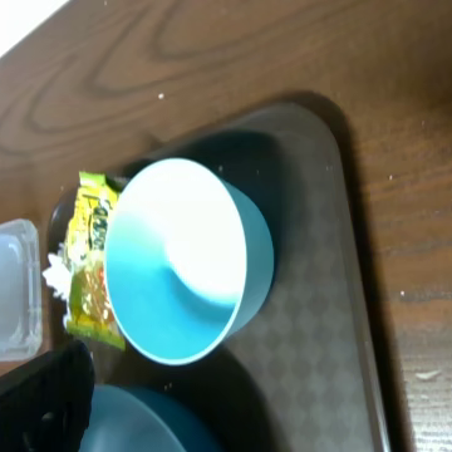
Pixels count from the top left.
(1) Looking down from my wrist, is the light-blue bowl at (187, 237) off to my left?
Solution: yes
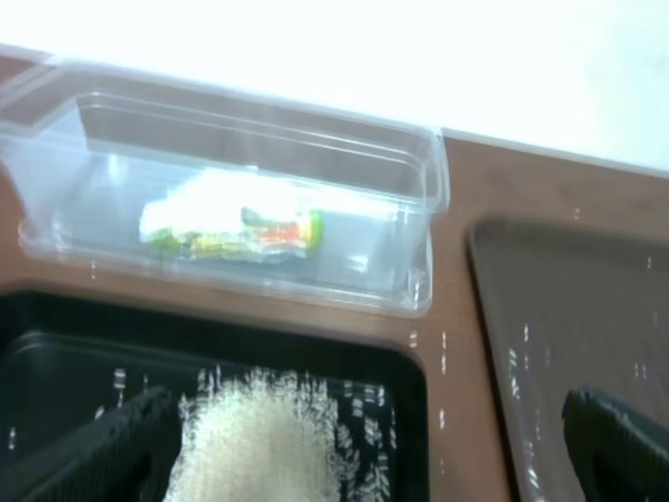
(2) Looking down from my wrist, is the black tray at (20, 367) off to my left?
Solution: yes
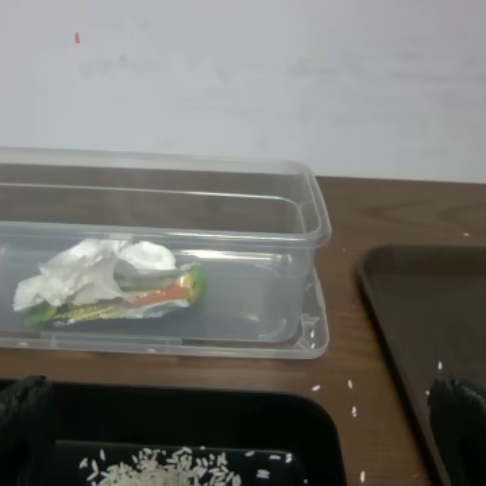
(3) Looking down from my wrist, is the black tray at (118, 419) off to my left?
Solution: yes
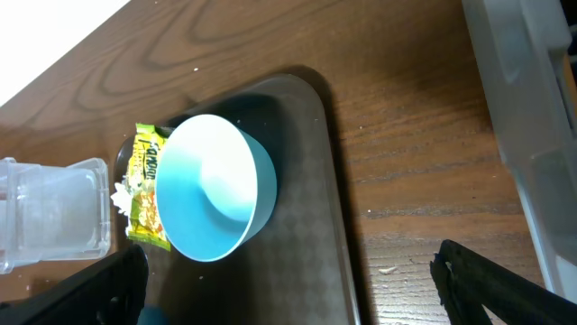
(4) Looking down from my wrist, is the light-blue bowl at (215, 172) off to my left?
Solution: yes
